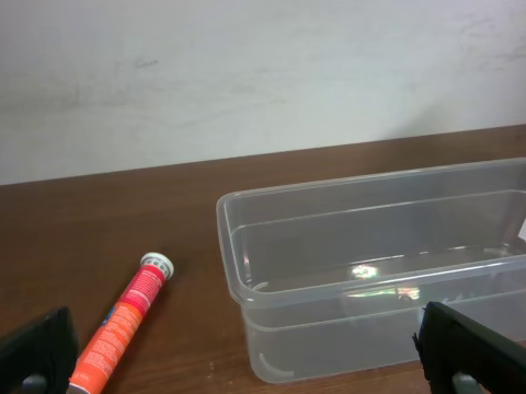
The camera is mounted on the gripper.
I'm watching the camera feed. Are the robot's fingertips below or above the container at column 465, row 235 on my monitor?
below

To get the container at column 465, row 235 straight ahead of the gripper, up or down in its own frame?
down

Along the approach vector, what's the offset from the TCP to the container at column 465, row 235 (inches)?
9.8 in

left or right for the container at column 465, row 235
right

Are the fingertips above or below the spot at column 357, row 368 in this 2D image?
above

